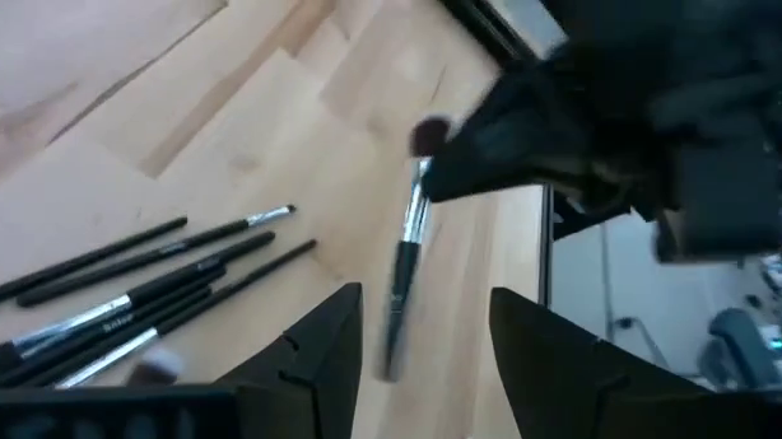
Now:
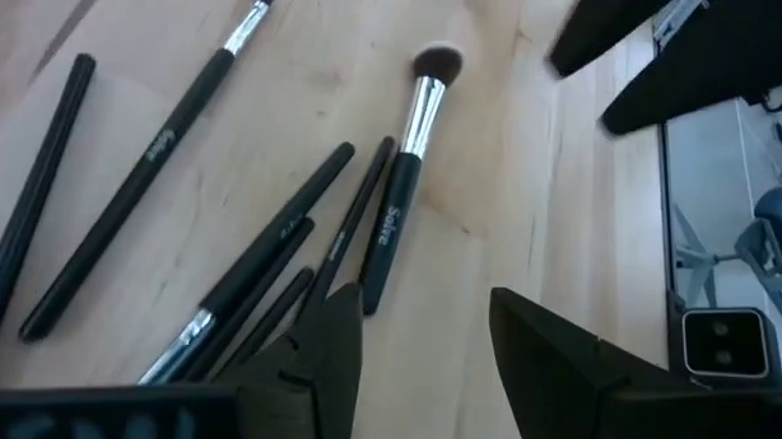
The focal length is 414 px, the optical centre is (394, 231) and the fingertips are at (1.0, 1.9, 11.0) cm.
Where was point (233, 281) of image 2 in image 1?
[151, 286]
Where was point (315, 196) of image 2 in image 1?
[233, 254]
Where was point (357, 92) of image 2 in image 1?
[266, 175]
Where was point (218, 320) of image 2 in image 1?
[132, 304]
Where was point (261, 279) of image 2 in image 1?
[173, 291]
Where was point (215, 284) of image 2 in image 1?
[140, 284]
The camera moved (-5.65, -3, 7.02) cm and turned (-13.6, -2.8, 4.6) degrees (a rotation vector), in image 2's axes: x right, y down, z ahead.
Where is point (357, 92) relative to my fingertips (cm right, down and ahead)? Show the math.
Match in image 1: (266, 175)
Lens distortion: small
Without the rotation = (266, 175) rotated by (13.6, 2.8, -4.6) degrees = (273, 82)
Parallax in x = 273 - 357 = -84 px
Pixels from centre = 273 - 394 = -121 px
Depth = (focal length · move right - pixels from centre · move ahead) / parallax = (414 · (-5.65) - (-121) · 7.02) / (-84) = (-2339.1 - (-849.42)) / (-84) = -1489.68 / (-84) = 17.7 cm
Right of the camera = (x - centre x) · depth / focal length = (357 - 394) · 17.7 / 414 = -1.6 cm
Down from the camera = (y - centre y) · depth / focal length = (92 - 231) · 17.7 / 414 = -5.9 cm
Offset = (right, down, depth) - fingertips = (-1.6, -5.9, 17.7) - (1.0, 1.9, 11.0) = (-2.6, -7.8, 6.7) cm
Between the fingers? no
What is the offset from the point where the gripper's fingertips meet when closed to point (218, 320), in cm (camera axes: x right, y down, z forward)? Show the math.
Match in image 1: (132, 304)
Lens distortion: small
Without the rotation = (132, 304) rotated by (13.6, 2.8, -4.6) degrees = (166, 223)
Parallax in y = 223 - 320 = -97 px
Pixels from centre = 223 - 231 = -8 px
Depth = (focal length · move down - pixels from centre · move ahead) / parallax = (414 · (-3) - (-8) · 7.02) / (-97) = (-1242 - (-56.16)) / (-97) = -1185.84 / (-97) = 12.2 cm
Right of the camera = (x - centre x) · depth / focal length = (218 - 394) · 12.2 / 414 = -5.2 cm
Down from the camera = (y - centre y) · depth / focal length = (320 - 231) · 12.2 / 414 = 2.6 cm
Offset = (right, down, depth) - fingertips = (-5.2, 2.6, 12.2) - (1.0, 1.9, 11.0) = (-6.2, 0.7, 1.2) cm
Between the fingers? no
